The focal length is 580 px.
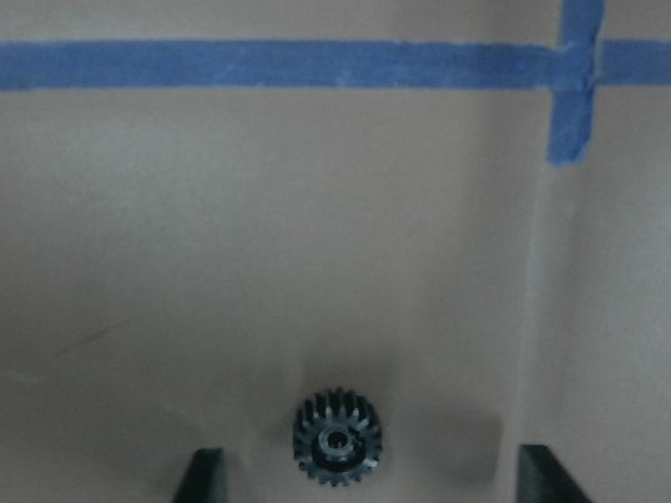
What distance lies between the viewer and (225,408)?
14.6 cm

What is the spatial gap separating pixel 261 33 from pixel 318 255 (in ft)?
0.168

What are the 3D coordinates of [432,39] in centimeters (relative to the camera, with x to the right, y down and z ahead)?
(2.1, -4.7, 12.8)

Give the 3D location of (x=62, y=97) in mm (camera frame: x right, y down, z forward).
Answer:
(-60, -34, 126)

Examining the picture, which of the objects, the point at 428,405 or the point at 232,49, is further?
the point at 428,405

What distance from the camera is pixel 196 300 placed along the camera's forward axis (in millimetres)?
139

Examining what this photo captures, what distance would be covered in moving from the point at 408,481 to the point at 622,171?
0.312 ft

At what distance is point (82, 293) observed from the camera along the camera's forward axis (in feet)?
0.449

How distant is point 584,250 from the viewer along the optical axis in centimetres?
14.2

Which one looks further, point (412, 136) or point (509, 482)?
point (509, 482)

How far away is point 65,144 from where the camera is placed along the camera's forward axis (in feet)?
0.422

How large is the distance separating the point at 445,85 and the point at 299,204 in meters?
0.042

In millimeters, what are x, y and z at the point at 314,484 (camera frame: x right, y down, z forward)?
(-5, 62, 153)

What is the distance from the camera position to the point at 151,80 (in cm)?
12.6

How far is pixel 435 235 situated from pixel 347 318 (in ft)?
0.097

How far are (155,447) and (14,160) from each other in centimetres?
7.8

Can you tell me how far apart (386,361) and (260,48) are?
0.263 ft

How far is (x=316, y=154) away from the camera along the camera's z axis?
132 millimetres

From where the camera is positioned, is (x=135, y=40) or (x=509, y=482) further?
(x=509, y=482)

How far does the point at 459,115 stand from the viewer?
13.2 centimetres

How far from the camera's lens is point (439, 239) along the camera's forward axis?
0.139 m
